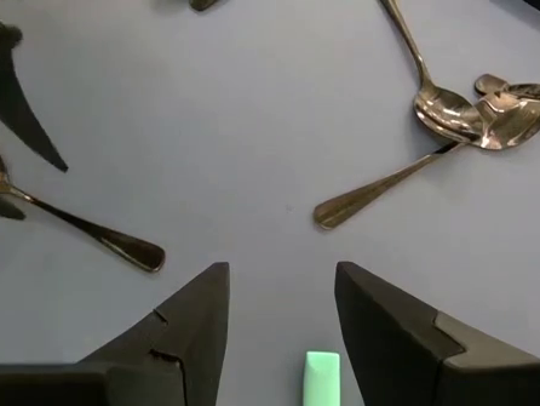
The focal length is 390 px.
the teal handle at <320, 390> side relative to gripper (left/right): right
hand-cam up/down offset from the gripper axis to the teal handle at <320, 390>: 11 cm down
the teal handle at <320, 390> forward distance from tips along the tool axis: 7 cm
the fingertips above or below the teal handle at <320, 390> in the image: above
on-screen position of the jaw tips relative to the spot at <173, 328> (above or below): above
